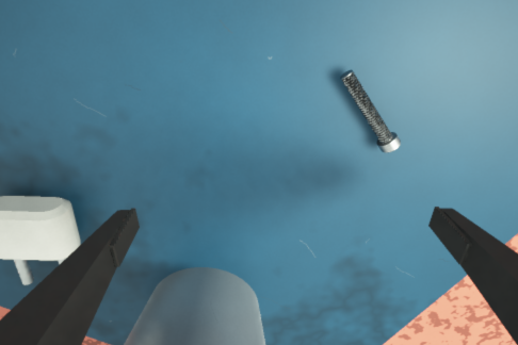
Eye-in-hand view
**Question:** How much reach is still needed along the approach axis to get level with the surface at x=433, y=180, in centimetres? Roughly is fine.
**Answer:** 3 cm

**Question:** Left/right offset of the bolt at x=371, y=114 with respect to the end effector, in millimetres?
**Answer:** 32 mm right

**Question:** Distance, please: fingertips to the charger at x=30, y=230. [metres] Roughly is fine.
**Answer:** 0.10 m

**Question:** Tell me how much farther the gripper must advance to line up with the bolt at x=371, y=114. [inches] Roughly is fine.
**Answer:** 1 in

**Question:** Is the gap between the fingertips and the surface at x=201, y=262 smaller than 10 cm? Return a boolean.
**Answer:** true

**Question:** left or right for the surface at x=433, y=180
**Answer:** right

